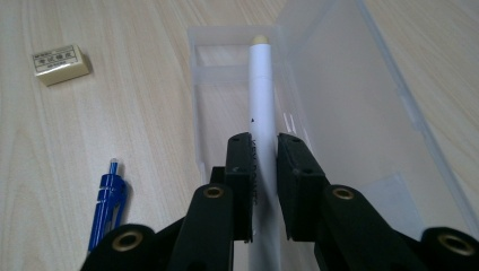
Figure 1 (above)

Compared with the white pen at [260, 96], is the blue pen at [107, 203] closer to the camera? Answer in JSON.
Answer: {"answer": false}
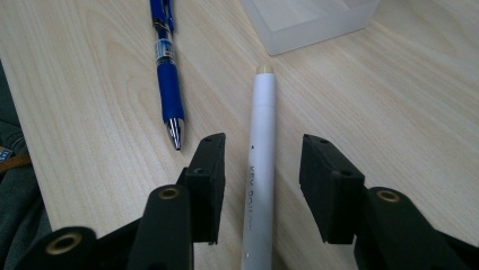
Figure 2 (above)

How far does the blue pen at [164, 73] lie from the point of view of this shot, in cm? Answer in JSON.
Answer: {"answer_cm": 14.3}
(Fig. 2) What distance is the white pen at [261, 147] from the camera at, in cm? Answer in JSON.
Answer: {"answer_cm": 12.1}
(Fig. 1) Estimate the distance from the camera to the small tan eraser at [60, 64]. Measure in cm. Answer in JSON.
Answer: {"answer_cm": 17.8}
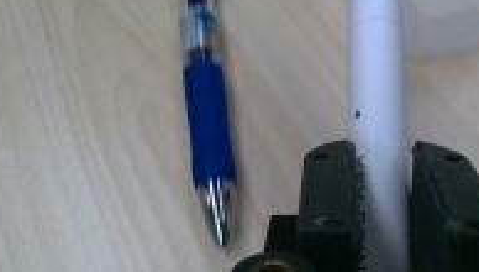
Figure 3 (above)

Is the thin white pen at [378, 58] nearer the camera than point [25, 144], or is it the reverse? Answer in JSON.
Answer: {"answer": "thin white pen at [378, 58]"}
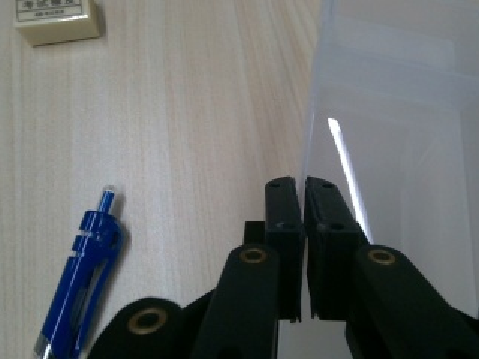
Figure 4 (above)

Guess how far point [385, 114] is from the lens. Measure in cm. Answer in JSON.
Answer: {"answer_cm": 11.5}
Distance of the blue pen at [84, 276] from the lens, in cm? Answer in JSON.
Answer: {"answer_cm": 12.1}
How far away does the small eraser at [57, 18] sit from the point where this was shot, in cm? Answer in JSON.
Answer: {"answer_cm": 15.3}
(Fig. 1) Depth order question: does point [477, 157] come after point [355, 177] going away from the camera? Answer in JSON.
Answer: {"answer": true}
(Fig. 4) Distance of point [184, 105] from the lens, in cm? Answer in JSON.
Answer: {"answer_cm": 15.3}
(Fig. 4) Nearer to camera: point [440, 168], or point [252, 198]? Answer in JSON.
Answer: {"answer": "point [440, 168]"}
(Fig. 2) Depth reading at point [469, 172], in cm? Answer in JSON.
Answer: {"answer_cm": 11.7}
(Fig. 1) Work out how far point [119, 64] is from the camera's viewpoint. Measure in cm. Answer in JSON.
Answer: {"answer_cm": 19.8}
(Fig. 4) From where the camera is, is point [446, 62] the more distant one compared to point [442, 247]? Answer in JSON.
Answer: {"answer": true}
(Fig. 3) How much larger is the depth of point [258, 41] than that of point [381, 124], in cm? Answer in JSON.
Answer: {"answer_cm": 8.8}
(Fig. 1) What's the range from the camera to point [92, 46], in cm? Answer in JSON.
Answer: {"answer_cm": 20.3}
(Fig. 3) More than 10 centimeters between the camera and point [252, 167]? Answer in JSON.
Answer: {"answer": true}
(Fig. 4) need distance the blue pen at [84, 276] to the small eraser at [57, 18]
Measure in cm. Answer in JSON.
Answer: {"answer_cm": 11.5}
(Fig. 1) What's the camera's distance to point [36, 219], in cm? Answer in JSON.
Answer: {"answer_cm": 14.6}
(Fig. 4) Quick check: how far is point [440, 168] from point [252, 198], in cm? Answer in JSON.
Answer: {"answer_cm": 7.3}
